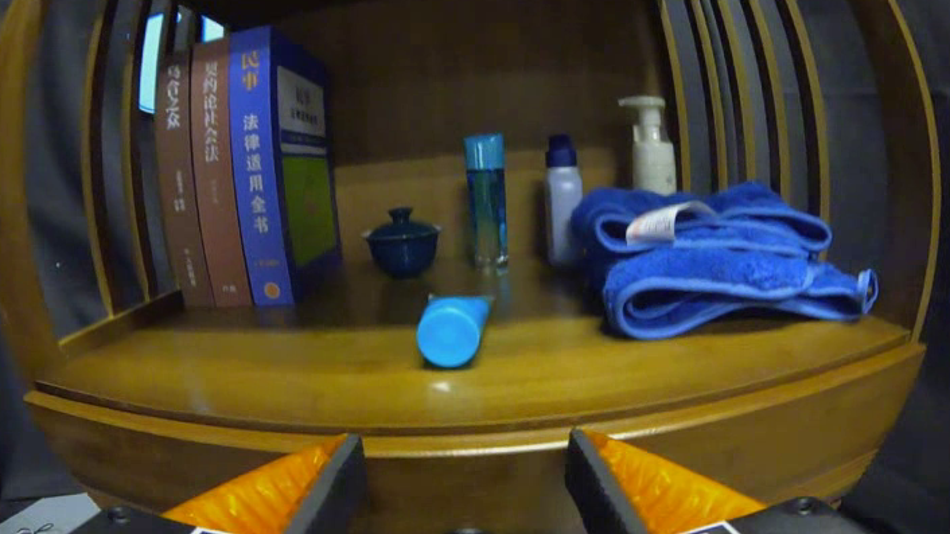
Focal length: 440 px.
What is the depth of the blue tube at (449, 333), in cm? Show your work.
Physical span ≈ 3.3 cm
Opposite edges: (416, 333), (482, 333)
Span in the image = 482 − 416 = 66 px
Depth = focal length × physical span ÷ span in the image = 440 × 3.3 ÷ 66 = 22.0 cm
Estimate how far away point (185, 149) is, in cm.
30.6
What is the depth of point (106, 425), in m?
0.145
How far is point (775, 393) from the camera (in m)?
0.152
